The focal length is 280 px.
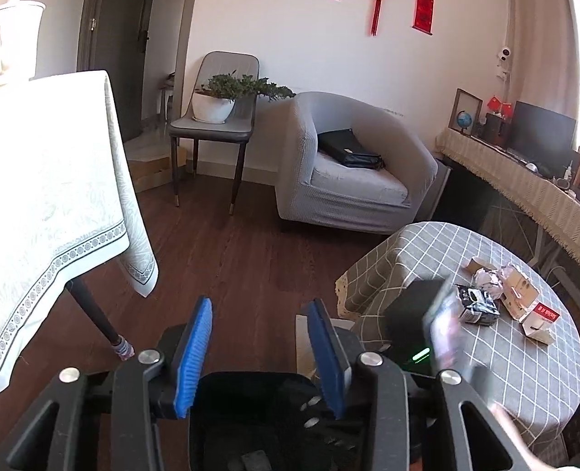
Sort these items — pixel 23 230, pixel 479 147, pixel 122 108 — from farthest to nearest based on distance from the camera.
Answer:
1. pixel 122 108
2. pixel 479 147
3. pixel 23 230

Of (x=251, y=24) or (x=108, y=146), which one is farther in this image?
(x=251, y=24)

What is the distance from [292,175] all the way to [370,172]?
1.329 ft

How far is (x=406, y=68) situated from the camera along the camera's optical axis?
1431 millimetres

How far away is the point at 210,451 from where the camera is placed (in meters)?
0.49

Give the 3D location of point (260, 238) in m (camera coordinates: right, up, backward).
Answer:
(-0.137, -0.015, -1.290)

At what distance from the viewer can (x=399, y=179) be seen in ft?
4.31

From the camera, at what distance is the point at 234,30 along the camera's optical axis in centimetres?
130.6

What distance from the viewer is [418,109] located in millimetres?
1572

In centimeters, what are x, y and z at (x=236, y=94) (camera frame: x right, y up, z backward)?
(-23.1, 64.5, -114.5)

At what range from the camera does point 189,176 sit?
68.06 inches

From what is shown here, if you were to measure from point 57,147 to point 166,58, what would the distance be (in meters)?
2.56

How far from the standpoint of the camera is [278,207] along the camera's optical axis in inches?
50.74

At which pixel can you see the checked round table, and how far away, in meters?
[421,251], 0.432 meters

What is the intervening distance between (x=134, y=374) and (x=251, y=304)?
909 mm

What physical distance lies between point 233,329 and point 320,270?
1.593 feet

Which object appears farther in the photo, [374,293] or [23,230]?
[374,293]

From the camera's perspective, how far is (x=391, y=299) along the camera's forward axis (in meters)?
0.35
